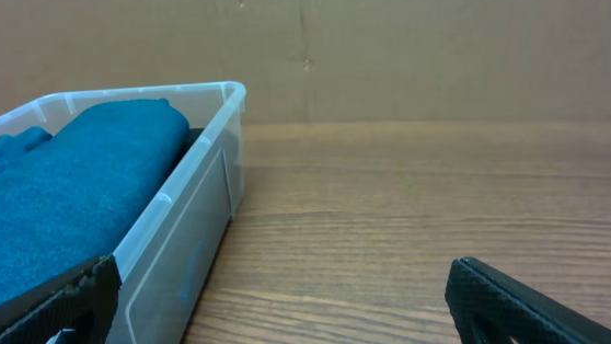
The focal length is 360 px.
TCP to the cloth at 41,203 along tool axis (millimetres) = 122
the cloth at 41,203 offset from gripper (L/R) (millimetres; use signs: + is left) = 160
